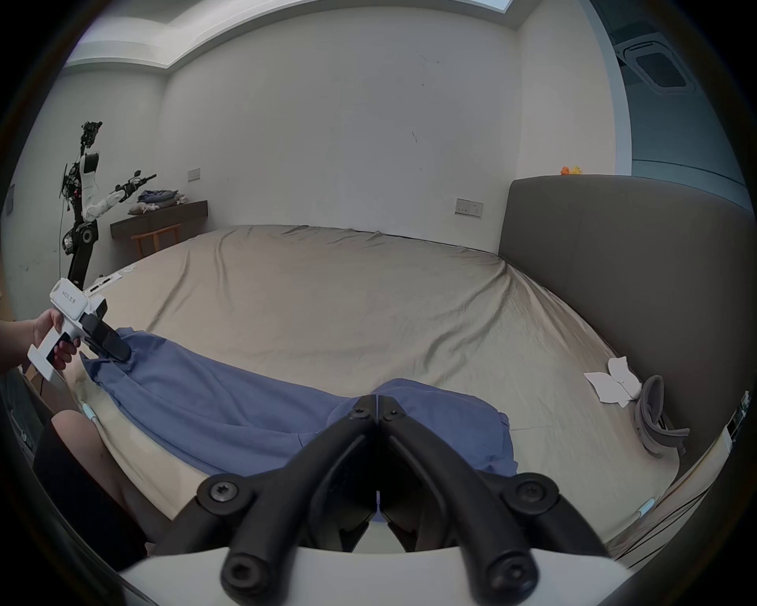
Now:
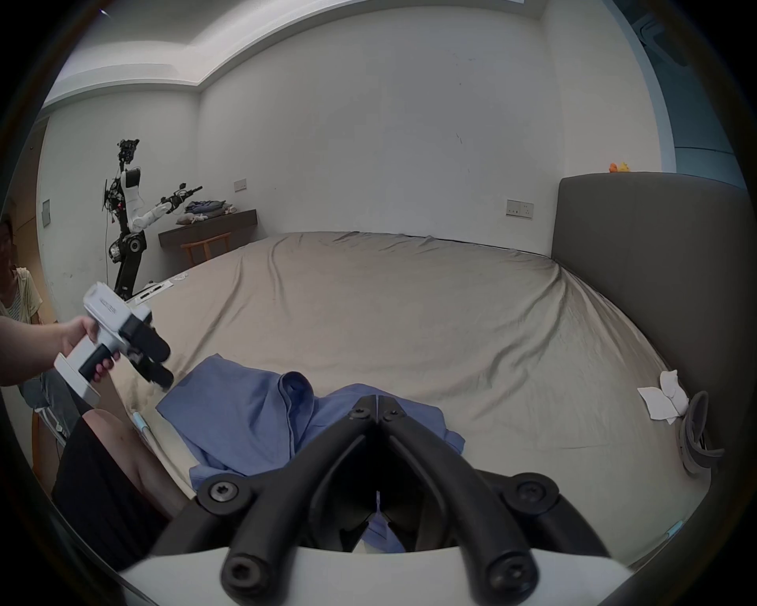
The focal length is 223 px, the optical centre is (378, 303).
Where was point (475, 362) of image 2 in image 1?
[412, 348]
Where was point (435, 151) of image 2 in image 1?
[389, 148]
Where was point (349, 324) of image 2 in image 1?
[290, 312]
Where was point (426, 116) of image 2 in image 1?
[384, 114]
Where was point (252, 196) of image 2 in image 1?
[204, 186]
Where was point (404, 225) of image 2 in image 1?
[354, 220]
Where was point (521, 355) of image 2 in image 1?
[460, 341]
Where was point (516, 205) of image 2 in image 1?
[466, 204]
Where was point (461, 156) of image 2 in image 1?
[415, 155]
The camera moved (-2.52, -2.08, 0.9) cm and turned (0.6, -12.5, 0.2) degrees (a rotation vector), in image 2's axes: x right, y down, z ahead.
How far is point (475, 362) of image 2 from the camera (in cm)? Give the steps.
In image 1: (412, 348)
Lens distortion: too large to triangulate
Depth by eye ≈ 36.7 cm
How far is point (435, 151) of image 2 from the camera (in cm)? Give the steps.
In image 1: (389, 148)
Lens distortion: too large to triangulate
Depth by eye ≈ 112.3 cm
